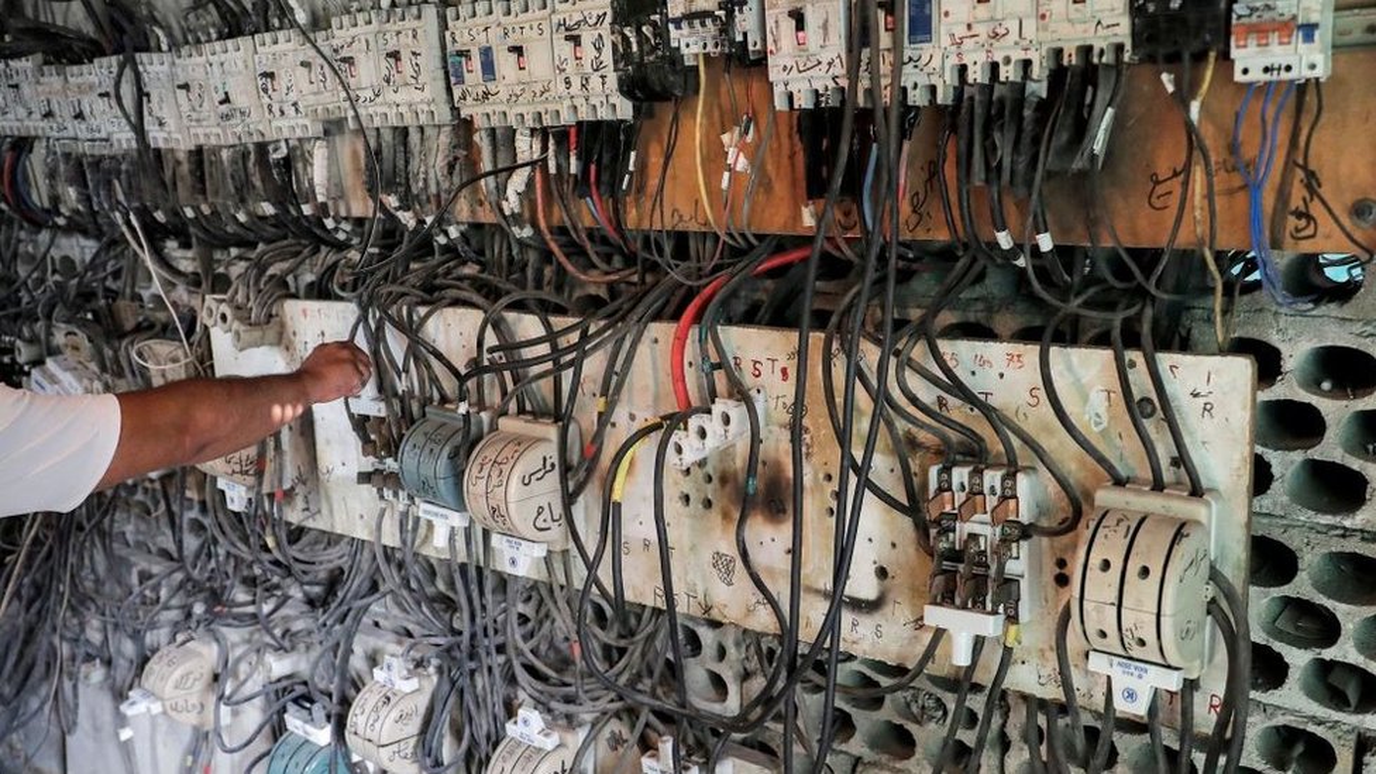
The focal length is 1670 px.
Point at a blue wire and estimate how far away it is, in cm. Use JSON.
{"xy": [1261, 182], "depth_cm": 173.2}
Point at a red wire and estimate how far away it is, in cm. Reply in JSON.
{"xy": [698, 310], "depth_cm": 213.7}
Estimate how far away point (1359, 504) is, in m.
1.896
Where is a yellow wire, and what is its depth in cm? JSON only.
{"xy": [1199, 212], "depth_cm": 177.4}
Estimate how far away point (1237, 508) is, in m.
1.835
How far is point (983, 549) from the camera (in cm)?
193.1
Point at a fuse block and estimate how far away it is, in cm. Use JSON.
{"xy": [980, 551], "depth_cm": 193.0}
